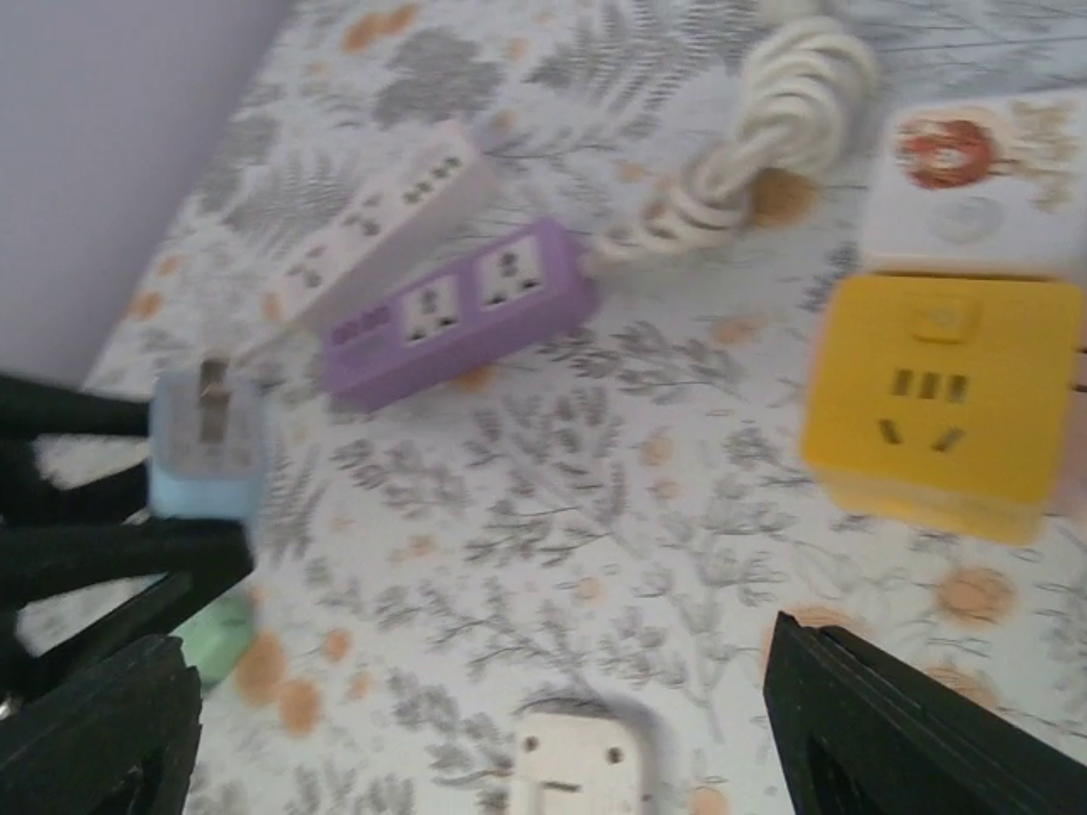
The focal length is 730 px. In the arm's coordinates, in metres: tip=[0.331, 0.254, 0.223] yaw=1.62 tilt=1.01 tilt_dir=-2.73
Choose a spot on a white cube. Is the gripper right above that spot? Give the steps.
White cube: at (991, 179)
Going straight down, the gripper lands at: (800, 743)
Offset right in the picture ≈ 0.093 m
Offset up in the picture ≈ 0.138 m
Picture right, in the arm's axes = (cos(yaw), sin(yaw)) = (cos(1.62), sin(1.62)) = (-0.049, 0.999)
Picture up, in the arm's axes = (-sin(yaw), cos(yaw)) = (-0.999, -0.049)
Move = offset right × picture right + offset up × picture up = 0.093 × (-0.049, 0.999) + 0.138 × (-0.999, -0.049) = (-0.142, 0.086) m
Target = tip + move = (0.331, 0.254) + (-0.142, 0.086) = (0.189, 0.340) m
Length of the move = √((-0.142)² + 0.086²) = 0.166 m
Lined up (within 0.02 m)? 0.166 ≥ 0.02, so no
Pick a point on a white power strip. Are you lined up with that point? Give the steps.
White power strip: at (379, 221)
Going straight down, the gripper lands at: (800, 743)
Offset right in the picture ≈ -0.181 m
Offset up in the picture ≈ 0.288 m
Picture right, in the arm's axes = (cos(yaw), sin(yaw)) = (cos(1.62), sin(1.62)) = (-0.049, 0.999)
Picture up, in the arm's axes = (-sin(yaw), cos(yaw)) = (-0.999, -0.049)
Move = offset right × picture right + offset up × picture up = -0.181 × (-0.049, 0.999) + 0.288 × (-0.999, -0.049) = (-0.279, -0.195) m
Target = tip + move = (0.331, 0.254) + (-0.279, -0.195) = (0.052, 0.059) m
Length of the move = √((-0.279)² + (-0.195)²) = 0.340 m
Lined up (within 0.02 m)? 0.340 ≥ 0.02, so no
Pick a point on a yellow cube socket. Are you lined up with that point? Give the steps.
Yellow cube socket: at (943, 399)
Going straight down, the gripper lands at: (800, 743)
Offset right in the picture ≈ 0.066 m
Offset up in the picture ≈ 0.077 m
Picture right, in the arm's axes = (cos(yaw), sin(yaw)) = (cos(1.62), sin(1.62)) = (-0.049, 0.999)
Picture up, in the arm's axes = (-sin(yaw), cos(yaw)) = (-0.999, -0.049)
Move = offset right × picture right + offset up × picture up = 0.066 × (-0.049, 0.999) + 0.077 × (-0.999, -0.049) = (-0.080, 0.062) m
Target = tip + move = (0.331, 0.254) + (-0.080, 0.062) = (0.251, 0.316) m
Length of the move = √((-0.080)² + 0.062²) = 0.101 m
Lined up (within 0.02 m)? 0.101 ≥ 0.02, so no
